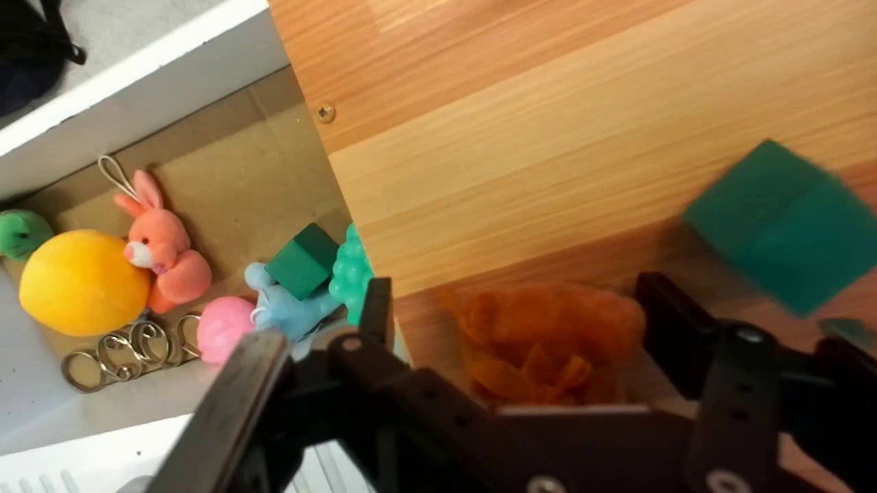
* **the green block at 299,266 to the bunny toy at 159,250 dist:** 3.7 inches
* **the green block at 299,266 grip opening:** 1.5 inches
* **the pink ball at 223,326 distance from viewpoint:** 11.7 inches
